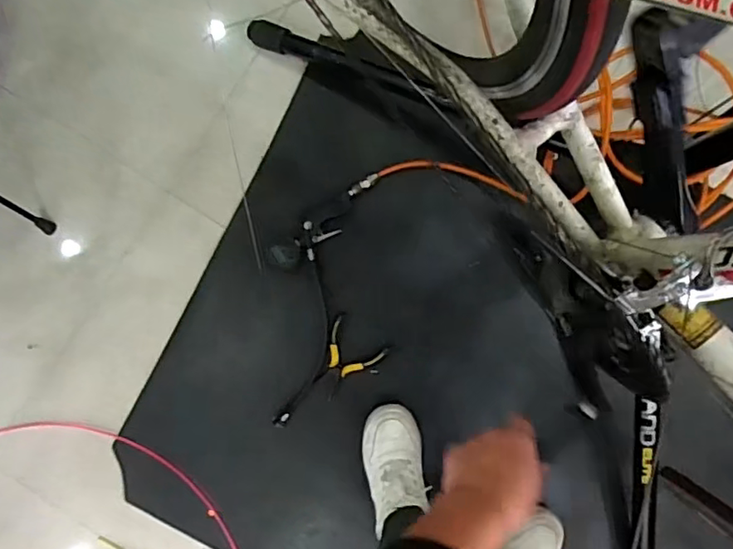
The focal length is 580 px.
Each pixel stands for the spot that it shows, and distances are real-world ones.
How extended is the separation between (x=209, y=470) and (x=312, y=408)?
0.788ft

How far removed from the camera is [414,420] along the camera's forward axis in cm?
106.4

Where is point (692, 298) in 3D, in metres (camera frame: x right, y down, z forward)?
(0.183, 0.013, 0.325)

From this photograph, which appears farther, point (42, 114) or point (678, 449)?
point (42, 114)

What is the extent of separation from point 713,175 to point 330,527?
0.970 meters

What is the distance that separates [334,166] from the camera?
1195 mm

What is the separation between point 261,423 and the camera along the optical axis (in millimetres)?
1148

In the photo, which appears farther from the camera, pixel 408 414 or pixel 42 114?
pixel 42 114

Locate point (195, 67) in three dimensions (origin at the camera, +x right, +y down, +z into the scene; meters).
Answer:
(-0.344, -0.417, 1.173)

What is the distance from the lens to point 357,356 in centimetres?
110.3

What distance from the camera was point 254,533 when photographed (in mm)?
1098

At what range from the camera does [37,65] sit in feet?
3.909

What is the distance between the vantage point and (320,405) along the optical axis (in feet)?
3.595

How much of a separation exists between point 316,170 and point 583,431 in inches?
28.17

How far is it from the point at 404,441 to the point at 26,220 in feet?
2.769

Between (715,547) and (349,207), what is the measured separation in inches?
37.47

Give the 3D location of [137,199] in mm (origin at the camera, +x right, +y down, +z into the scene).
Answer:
(-463, -152, 1177)

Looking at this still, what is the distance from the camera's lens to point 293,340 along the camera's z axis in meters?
1.161

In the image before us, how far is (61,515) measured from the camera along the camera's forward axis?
1.129 m

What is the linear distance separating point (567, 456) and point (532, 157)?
80.1 cm
